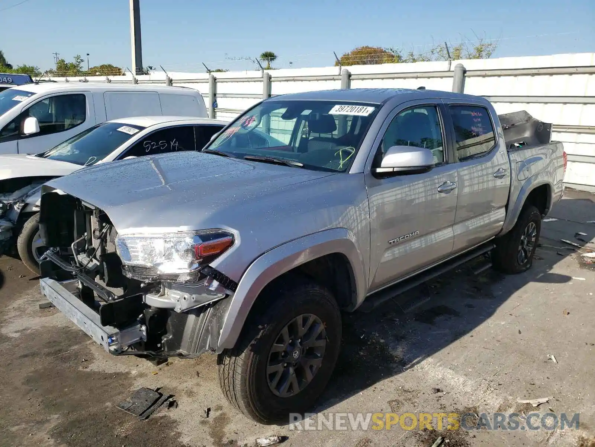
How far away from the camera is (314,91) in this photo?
164 inches

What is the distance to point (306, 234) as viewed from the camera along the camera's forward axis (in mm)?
2629

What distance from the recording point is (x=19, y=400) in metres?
3.03

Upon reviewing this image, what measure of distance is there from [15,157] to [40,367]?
133 inches

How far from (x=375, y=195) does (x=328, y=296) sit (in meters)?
0.76

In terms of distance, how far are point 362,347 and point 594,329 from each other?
2188 mm

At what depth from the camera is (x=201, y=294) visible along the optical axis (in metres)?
2.29

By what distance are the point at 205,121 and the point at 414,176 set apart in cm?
383

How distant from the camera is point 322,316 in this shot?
9.36 feet

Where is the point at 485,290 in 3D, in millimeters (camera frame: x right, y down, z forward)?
(2018, 721, 4992)

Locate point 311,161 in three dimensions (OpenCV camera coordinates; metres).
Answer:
(0.09, -0.43, 3.25)

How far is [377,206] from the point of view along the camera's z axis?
122 inches

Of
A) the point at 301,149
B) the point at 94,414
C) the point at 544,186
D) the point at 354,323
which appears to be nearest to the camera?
the point at 94,414

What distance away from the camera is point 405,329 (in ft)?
13.5

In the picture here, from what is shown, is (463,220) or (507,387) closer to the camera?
(507,387)

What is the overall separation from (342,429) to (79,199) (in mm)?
2204

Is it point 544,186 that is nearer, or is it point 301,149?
point 301,149

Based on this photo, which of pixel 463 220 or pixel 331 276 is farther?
pixel 463 220

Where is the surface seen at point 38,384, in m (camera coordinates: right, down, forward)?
(-1.79, 1.11, 3.21)

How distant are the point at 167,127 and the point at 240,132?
7.51 ft

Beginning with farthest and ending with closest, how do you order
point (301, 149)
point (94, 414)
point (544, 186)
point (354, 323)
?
point (544, 186)
point (354, 323)
point (301, 149)
point (94, 414)

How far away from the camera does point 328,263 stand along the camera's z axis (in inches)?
119

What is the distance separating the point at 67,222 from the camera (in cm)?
329
